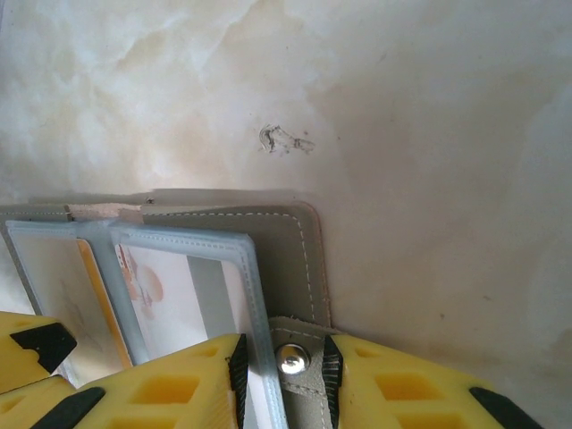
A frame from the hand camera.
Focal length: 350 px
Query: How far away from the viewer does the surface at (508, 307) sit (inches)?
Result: I'd say 2.8 in.
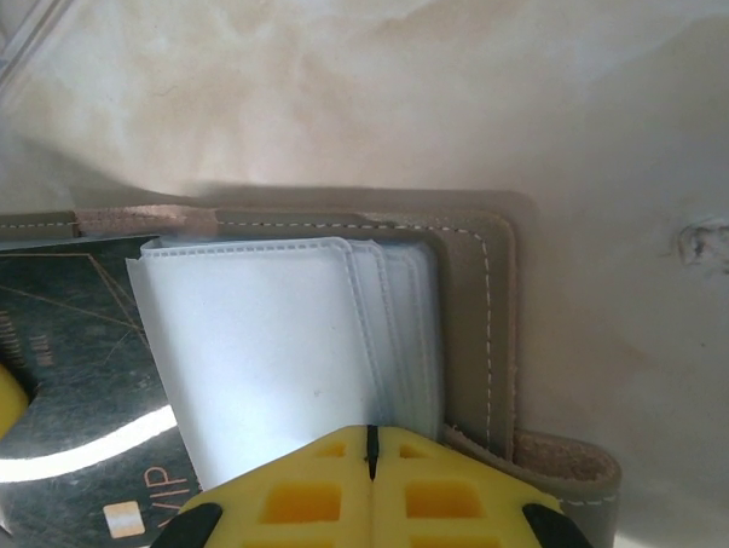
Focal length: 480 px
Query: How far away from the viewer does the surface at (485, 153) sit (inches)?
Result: I'd say 2.9 in.
